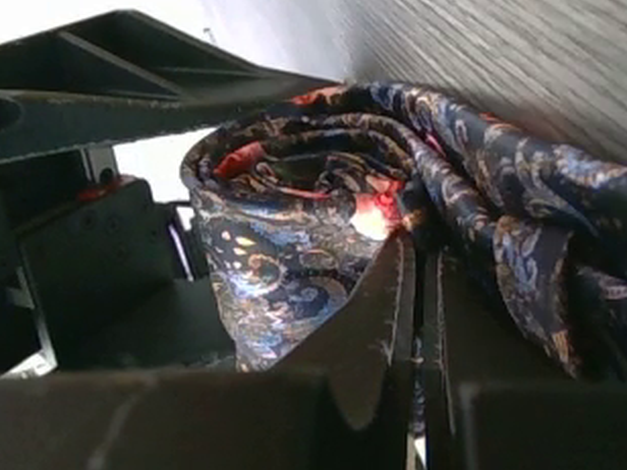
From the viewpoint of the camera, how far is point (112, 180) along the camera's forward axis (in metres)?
0.261

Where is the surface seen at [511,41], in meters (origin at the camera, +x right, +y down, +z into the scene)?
(0.025, -0.024, 0.096)

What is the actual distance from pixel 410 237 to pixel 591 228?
0.173 feet

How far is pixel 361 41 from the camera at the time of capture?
0.175 metres

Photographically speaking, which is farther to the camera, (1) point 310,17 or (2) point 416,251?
(1) point 310,17

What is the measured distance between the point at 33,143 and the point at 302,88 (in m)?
0.062

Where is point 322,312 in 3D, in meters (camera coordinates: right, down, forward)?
(0.002, 0.015, 0.163)

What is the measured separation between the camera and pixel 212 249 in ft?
0.558

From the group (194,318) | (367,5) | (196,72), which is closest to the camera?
(367,5)

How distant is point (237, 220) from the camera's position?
0.159 metres

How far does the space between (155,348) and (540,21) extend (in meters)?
0.174

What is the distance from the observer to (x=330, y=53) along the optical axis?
216 mm

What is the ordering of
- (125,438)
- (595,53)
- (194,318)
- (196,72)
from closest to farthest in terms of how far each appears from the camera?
1. (125,438)
2. (595,53)
3. (196,72)
4. (194,318)

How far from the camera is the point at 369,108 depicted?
6.51 inches

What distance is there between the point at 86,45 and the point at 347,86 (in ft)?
0.271

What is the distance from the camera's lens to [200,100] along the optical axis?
18.6 cm

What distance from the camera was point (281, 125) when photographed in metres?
0.171

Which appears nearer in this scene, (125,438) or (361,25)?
(125,438)

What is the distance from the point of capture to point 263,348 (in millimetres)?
174

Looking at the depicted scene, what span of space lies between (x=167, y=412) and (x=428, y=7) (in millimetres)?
100

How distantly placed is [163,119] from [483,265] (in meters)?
0.099

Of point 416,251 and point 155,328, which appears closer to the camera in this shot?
point 416,251

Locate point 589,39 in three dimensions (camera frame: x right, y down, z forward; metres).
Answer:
(0.028, -0.020, 0.077)
